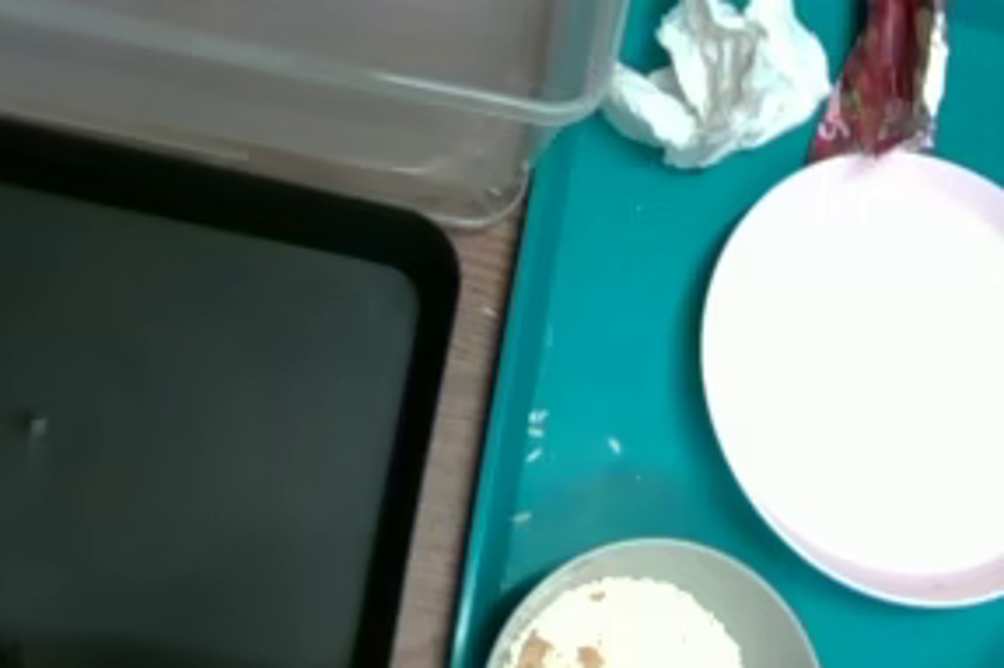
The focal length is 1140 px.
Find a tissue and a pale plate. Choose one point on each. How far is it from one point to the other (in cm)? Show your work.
Tissue: pixel (743, 85), depth ≈ 45.8 cm
Pale plate: pixel (907, 347), depth ≈ 47.9 cm
Gap in the image plane ≈ 12.9 cm
Depth gap = 47.9 - 45.8 = 2.1 cm
Distance = √(gap in the image plane² + depth gap²) = √(12.9² + 2.1²) = 13.1 cm
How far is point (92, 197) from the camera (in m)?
0.41
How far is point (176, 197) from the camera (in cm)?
41.4
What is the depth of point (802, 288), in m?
0.47
